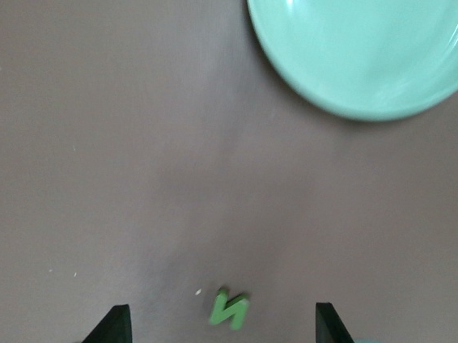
Question: Along the direction of approach, how far does the mint green plate near (368, 60) lie ahead of the tips? Answer in centimeters. Tell me briefly.
Answer: About 10.0 centimetres along the axis.

Question: How big is the sideways gap from the hand to the mint green plate near (368, 60), and which way? Answer in centimeters. Tell me briefly.
Answer: Around 11.0 centimetres to the right.

